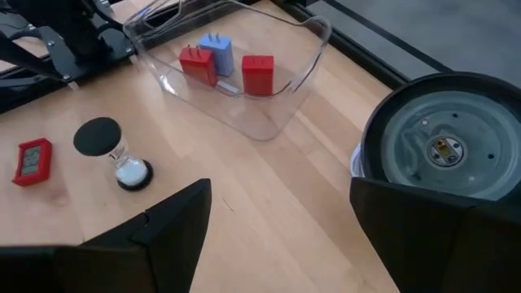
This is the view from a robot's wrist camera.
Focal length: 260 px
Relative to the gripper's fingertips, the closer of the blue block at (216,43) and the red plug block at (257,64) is the red plug block.
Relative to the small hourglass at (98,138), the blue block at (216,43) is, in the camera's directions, 3.8 inches right, 5.9 inches up and 5.4 inches forward.
